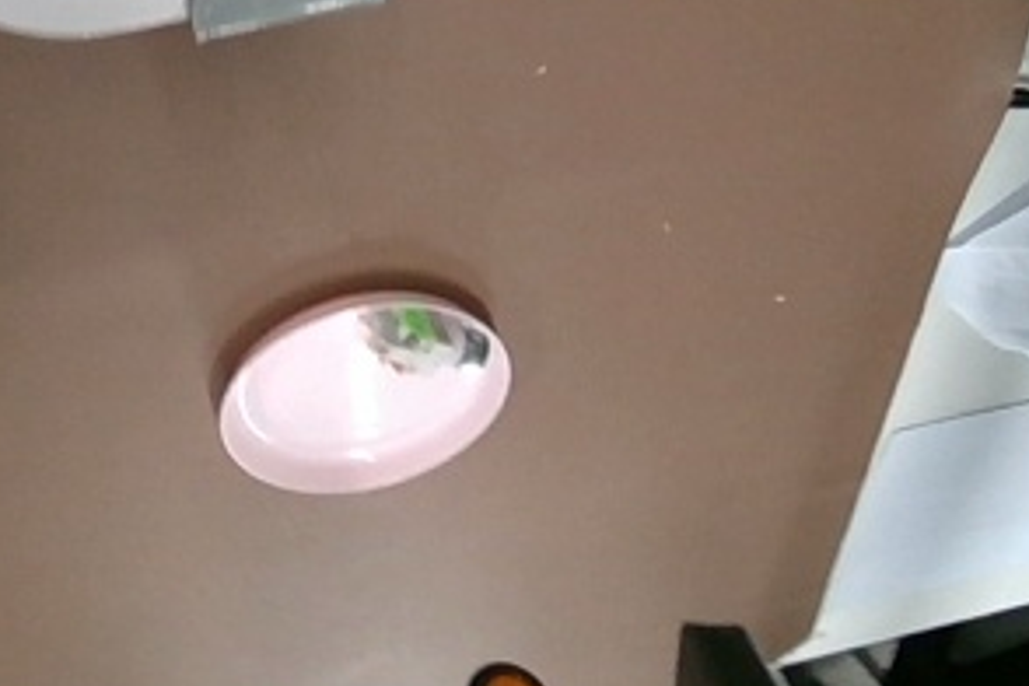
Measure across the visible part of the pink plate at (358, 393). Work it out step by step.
Real span ~ 18.1 cm
Edges: (225, 393), (505, 393)
Span in the image = 505 - 225 = 280 px
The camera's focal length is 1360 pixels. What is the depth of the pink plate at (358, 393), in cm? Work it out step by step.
Distance = focal length * real span / span in the image = 1360 * 18.1 / 280 = 87.9 cm
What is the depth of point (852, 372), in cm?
97.9
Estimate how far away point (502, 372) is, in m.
0.856
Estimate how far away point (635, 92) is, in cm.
73.2
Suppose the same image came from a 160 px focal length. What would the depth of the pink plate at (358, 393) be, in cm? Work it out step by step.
Distance = focal length * real span / span in the image = 160 * 18.1 / 280 = 10.3 cm
